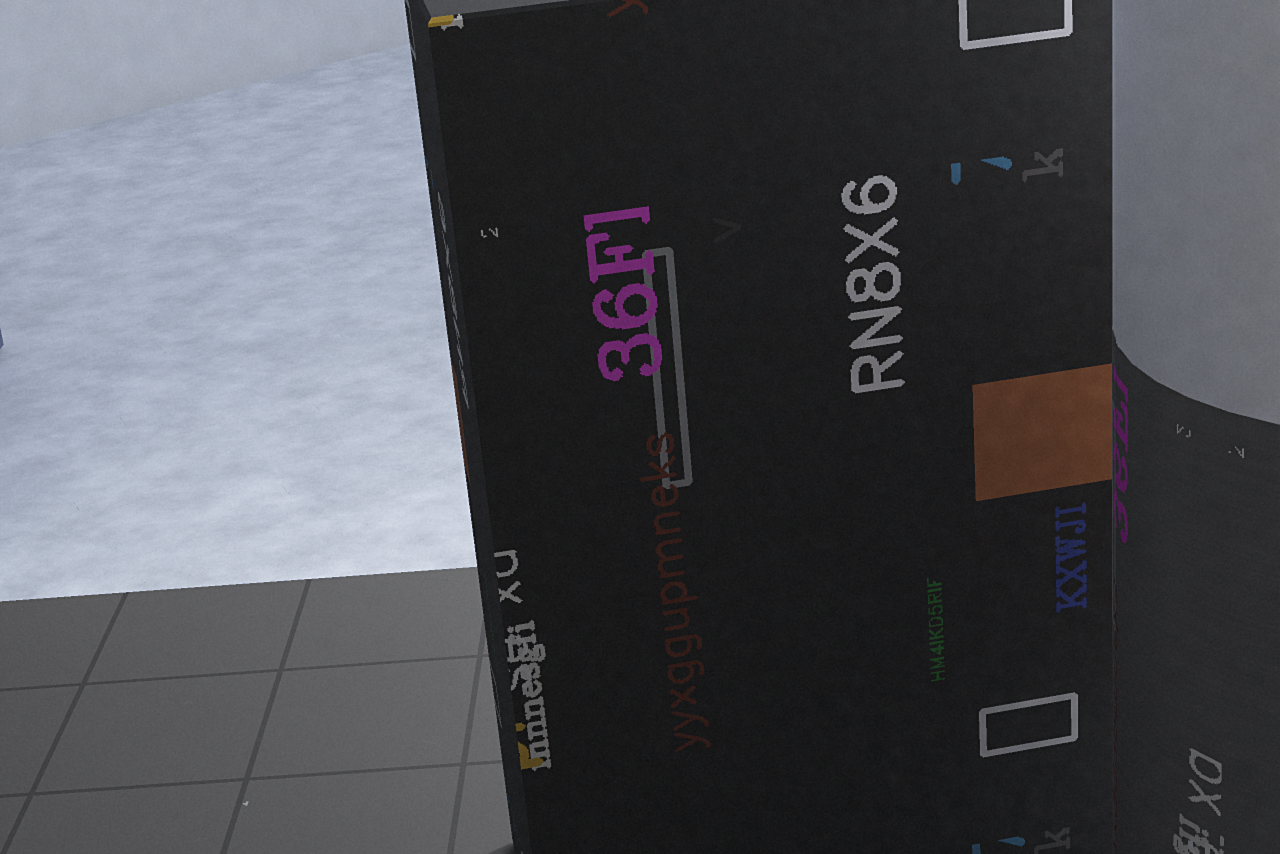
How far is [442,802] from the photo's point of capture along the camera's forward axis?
525mm

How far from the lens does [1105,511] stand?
438 mm

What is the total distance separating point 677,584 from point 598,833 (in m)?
0.056

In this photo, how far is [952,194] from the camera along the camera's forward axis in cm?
40.6

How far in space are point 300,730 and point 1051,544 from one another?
0.702 ft

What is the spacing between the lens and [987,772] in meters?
0.456

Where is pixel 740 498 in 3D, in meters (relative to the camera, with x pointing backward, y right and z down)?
(-0.422, 0.019, 0.014)

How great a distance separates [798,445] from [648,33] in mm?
85

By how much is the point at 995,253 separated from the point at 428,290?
7.888 ft

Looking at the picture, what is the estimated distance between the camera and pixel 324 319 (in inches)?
107.25

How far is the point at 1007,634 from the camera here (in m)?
0.444

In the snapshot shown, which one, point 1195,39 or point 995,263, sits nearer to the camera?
point 1195,39

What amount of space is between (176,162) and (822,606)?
312.6 cm

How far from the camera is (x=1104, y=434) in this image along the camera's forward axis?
431 mm

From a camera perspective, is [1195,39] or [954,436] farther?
[954,436]

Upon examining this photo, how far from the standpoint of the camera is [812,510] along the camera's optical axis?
16.75 inches

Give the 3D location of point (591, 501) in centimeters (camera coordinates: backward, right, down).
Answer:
(-41.6, -0.9, 1.4)

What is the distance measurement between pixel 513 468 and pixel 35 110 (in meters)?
3.401

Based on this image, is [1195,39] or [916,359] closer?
[1195,39]

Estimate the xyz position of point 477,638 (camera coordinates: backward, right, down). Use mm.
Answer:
(-597, -44, 57)

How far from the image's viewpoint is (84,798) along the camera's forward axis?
54.0 centimetres
